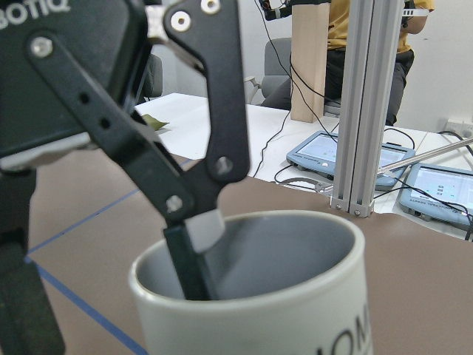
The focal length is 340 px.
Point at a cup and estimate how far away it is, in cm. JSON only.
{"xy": [286, 268], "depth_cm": 16.1}
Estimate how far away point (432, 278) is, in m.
0.455
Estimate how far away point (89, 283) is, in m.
0.486
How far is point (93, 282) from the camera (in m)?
0.487
